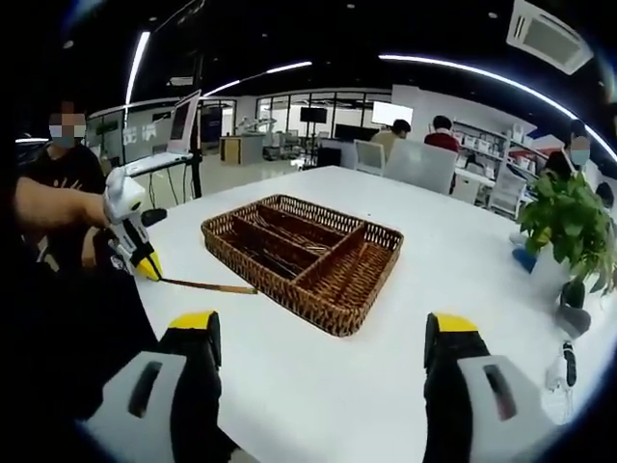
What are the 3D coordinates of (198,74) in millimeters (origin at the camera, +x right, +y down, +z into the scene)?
(-500, -622, 552)

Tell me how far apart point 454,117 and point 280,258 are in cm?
527.5

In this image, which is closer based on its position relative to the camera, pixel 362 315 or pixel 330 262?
pixel 362 315

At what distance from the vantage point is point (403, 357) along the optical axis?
208 millimetres

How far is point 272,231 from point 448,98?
5.385 meters

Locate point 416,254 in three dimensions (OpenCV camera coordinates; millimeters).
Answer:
(229, 67, 435)

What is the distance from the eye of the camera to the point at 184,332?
0.228ft

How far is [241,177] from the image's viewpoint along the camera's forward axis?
11.532 ft

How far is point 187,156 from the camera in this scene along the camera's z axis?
0.574 meters

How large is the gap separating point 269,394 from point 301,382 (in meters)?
0.039

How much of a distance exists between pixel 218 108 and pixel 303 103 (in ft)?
8.580

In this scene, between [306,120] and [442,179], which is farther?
[306,120]

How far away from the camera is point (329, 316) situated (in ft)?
0.764

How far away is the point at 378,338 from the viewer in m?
0.239

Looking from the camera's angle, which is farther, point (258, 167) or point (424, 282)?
point (258, 167)

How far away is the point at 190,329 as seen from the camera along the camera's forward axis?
7.3cm

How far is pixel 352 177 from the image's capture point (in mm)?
1029

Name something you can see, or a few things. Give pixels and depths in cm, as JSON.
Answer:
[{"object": "basket", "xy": [347, 318], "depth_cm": 22.2}, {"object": "white table", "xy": [318, 386], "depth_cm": 17.0}, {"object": "utensil", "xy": [206, 285], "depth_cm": 28.8}]
